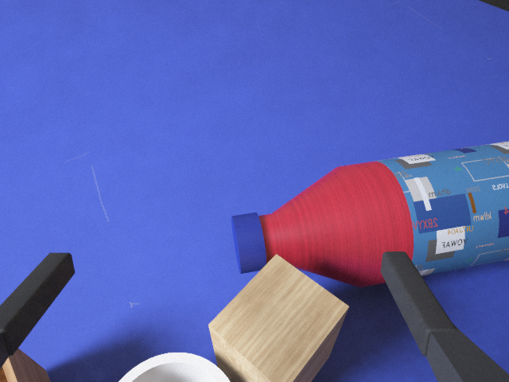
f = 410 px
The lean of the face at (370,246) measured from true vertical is 33 deg.
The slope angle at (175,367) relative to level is 90 deg.
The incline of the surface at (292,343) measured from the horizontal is 0 deg.
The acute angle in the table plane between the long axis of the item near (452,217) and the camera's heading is 79 deg.
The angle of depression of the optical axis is 49 deg.
